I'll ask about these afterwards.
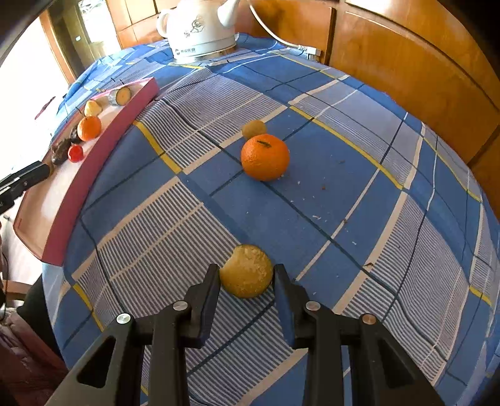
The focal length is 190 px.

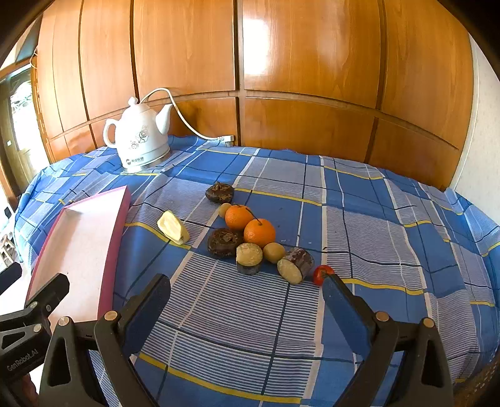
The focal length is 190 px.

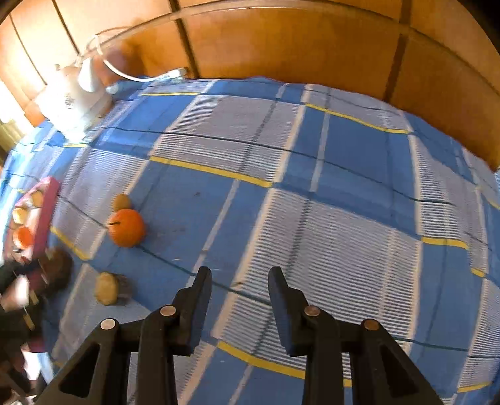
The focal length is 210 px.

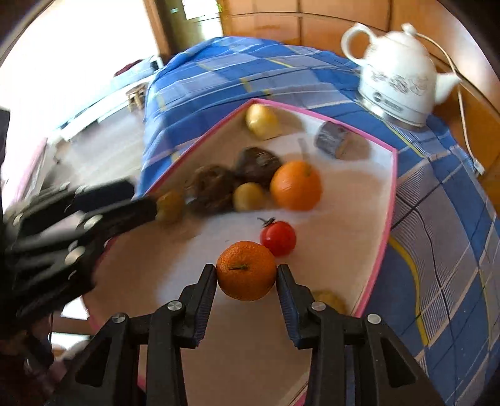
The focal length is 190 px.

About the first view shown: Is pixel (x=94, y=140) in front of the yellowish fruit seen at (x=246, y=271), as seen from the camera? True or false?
false
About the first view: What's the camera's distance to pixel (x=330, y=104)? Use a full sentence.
The image puts pixel (x=330, y=104) at a depth of 211 mm.
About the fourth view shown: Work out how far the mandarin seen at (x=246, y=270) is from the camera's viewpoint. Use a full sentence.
The depth of the mandarin seen at (x=246, y=270) is 107 mm.
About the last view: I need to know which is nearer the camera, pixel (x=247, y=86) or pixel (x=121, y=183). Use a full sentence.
Looking at pixel (x=247, y=86) and pixel (x=121, y=183), the camera sits closer to pixel (x=121, y=183).
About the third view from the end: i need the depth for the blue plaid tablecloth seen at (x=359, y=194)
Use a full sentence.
The blue plaid tablecloth seen at (x=359, y=194) lies at roughly 353 mm from the camera.
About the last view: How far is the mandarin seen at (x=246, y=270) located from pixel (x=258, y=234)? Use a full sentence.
As the crow flies, the mandarin seen at (x=246, y=270) to pixel (x=258, y=234) is 54 mm.
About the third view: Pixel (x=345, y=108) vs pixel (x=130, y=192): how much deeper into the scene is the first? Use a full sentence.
The depth of pixel (x=345, y=108) exceeds that of pixel (x=130, y=192) by 43 mm.
